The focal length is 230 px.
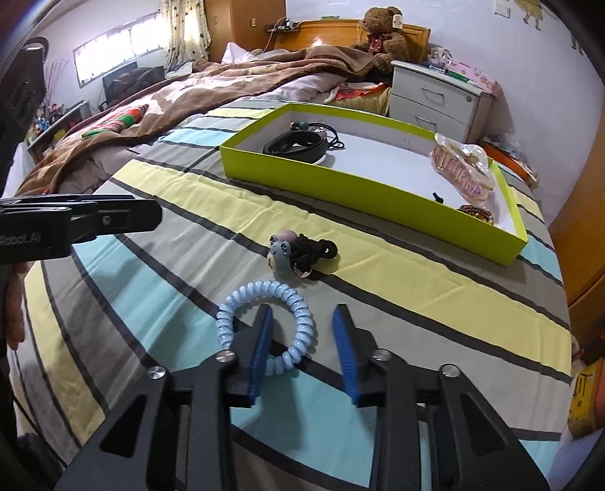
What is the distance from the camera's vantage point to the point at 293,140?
228mm

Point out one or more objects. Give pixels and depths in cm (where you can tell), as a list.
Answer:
- lime-green tray (363, 196): 16.1 cm
- pale blue spiral hair tie (304, 325)
- striped table (435, 302): 12.7 cm
- bear-charm hair tie (299, 255)

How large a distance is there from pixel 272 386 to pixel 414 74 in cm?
106.1

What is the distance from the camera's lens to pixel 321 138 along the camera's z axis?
0.693ft

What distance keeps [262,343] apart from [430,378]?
67 mm

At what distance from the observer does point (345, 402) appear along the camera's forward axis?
9.6 cm

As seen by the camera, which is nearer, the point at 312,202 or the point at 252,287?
the point at 252,287

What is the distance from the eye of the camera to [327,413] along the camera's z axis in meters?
0.093

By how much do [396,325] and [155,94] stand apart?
1.338m

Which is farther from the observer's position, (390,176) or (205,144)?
(205,144)

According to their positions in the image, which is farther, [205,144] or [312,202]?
[205,144]

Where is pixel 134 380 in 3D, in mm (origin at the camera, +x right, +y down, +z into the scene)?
(-99, 75, 96)

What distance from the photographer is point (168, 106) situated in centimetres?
65.9

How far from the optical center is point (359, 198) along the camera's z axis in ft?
0.537

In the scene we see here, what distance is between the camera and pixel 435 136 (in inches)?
7.83

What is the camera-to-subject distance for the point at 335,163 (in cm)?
21.6

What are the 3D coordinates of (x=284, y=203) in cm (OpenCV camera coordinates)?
(-1.3, -4.0, 18.2)

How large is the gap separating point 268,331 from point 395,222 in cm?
12.4
